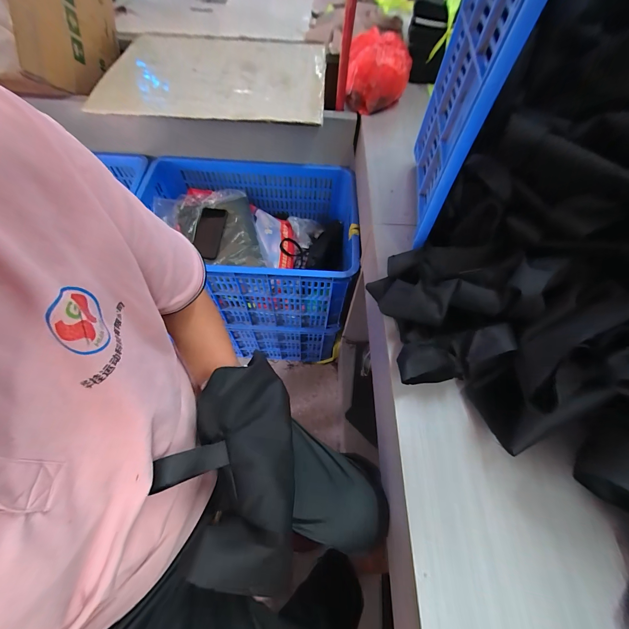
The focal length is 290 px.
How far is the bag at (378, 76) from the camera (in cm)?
77.2
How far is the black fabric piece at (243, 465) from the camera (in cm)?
30.7
